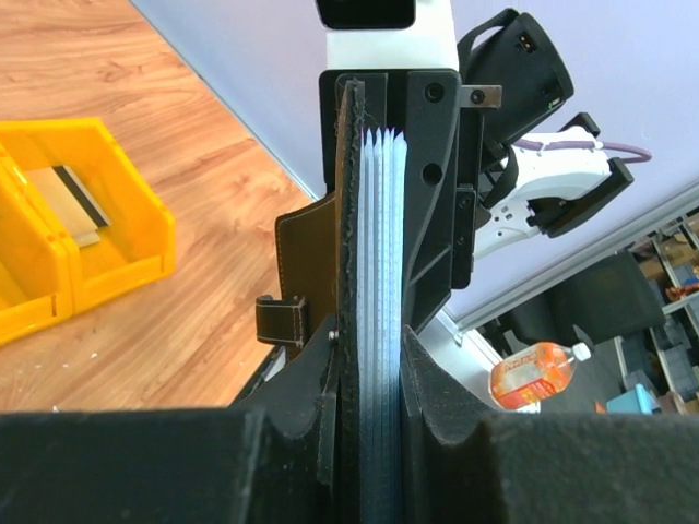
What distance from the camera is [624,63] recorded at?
0.683 metres

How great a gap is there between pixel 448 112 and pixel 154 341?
442mm

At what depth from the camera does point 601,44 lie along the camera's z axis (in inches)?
26.82

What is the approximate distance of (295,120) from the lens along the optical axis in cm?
90.0

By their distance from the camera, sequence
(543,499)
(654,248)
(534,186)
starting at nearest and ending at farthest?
(543,499)
(534,186)
(654,248)

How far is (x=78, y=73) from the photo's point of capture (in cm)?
64.3

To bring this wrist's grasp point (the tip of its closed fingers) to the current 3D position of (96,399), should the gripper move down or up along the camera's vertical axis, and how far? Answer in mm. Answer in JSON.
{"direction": "down", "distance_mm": 108}

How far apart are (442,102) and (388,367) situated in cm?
12.0

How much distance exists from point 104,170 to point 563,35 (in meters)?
0.658

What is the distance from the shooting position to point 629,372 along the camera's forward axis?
179.93 inches

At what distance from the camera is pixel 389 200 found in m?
0.104

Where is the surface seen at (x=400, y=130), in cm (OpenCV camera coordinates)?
(2.1, -5.3, 18.9)

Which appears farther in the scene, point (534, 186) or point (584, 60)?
point (584, 60)

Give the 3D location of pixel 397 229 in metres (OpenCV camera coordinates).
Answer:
(0.011, -0.007, 0.105)

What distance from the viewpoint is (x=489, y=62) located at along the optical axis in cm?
26.5

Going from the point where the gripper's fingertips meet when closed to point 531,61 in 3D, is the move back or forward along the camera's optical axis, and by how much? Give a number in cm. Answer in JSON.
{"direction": "forward", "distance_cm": 10.5}

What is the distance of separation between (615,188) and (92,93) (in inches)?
25.80

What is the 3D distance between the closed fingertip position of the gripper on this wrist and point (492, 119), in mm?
178

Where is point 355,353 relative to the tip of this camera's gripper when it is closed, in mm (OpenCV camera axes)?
(-7, 0, -47)

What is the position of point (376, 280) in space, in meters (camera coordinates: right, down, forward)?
(0.006, 0.004, 0.102)

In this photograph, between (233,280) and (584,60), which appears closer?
(233,280)

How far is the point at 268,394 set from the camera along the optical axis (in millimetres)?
86

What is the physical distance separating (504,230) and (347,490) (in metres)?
0.496

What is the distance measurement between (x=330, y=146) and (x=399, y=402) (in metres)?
0.137

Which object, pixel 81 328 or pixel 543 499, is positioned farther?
pixel 81 328

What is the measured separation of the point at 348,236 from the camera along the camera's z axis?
103 millimetres

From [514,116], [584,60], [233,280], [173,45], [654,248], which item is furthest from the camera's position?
[654,248]
